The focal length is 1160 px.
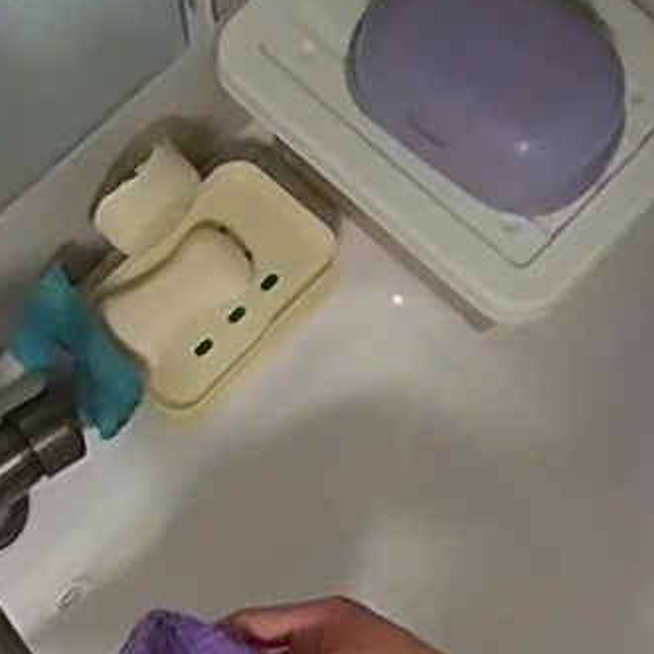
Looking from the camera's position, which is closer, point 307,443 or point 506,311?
point 506,311

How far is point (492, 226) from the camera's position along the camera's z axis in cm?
55.6

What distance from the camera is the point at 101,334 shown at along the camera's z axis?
59.2 cm

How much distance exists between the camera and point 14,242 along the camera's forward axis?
1.966 feet

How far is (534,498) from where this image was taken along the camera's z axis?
2.374 feet

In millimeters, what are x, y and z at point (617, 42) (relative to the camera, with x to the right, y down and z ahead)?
(143, -139, 586)

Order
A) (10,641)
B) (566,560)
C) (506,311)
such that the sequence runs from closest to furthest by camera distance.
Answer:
(10,641) < (506,311) < (566,560)

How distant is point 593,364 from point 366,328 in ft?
0.46

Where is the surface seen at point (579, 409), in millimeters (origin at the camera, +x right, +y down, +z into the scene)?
(153, 51, 701)

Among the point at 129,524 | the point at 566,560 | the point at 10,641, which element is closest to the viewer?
the point at 10,641

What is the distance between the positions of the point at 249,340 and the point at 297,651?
0.621 ft

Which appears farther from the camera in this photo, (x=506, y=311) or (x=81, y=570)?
(x=81, y=570)

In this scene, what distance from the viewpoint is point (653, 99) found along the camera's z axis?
22.75 inches

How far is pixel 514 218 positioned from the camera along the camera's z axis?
1.826ft

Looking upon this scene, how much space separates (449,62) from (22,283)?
246mm

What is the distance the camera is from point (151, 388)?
24.03 inches

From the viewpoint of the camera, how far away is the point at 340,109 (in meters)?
0.57

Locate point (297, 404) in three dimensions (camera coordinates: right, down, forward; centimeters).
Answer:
(-1.8, 4.7, 70.2)

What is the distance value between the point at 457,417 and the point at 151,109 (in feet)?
0.86

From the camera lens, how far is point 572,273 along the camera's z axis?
54.4cm

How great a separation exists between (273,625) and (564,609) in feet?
0.95

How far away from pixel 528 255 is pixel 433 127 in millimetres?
74

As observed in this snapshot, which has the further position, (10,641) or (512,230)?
(512,230)
